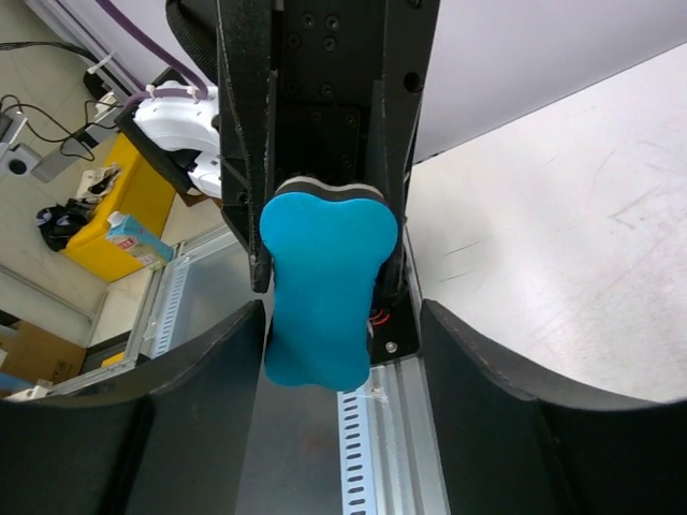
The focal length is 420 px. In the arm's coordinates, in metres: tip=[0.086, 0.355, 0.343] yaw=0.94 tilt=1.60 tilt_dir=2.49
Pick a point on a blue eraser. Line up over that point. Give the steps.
Blue eraser: pixel (327, 279)
Going straight down, the gripper lands at: (340, 312)
Error right in the image ≈ 0.010 m (measured in the arm's xy plane; from this camera angle, the point appears left of the landing spot)
Error up in the image ≈ -0.007 m (measured in the arm's xy plane; from this camera angle, the point appears above the landing spot)
Image right, in the arm's axes = (cos(yaw), sin(yaw)) = (cos(0.94), sin(0.94)) = (0.590, 0.808)
Image up, in the arm's axes = (-sin(yaw), cos(yaw)) = (-0.808, 0.590)
Move = error right × image right + error up × image up = 0.010 × (0.590, 0.808) + (-0.007) × (-0.808, 0.590) = (0.012, 0.004) m
Target = tip + move = (0.086, 0.355) + (0.012, 0.004) = (0.098, 0.359) m
Length of the move = √(0.012² + 0.004²) = 0.013 m
Lined up already (within 0.02 m)? 0.013 < 0.02, so yes
